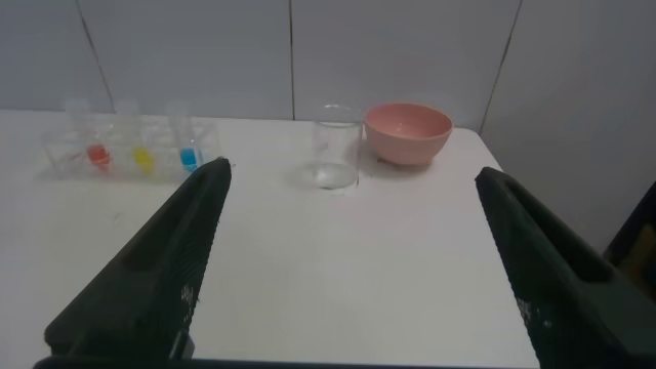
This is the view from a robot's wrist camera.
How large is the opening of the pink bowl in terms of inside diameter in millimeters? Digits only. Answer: 143
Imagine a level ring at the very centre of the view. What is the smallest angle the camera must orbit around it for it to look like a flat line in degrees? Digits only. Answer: 35
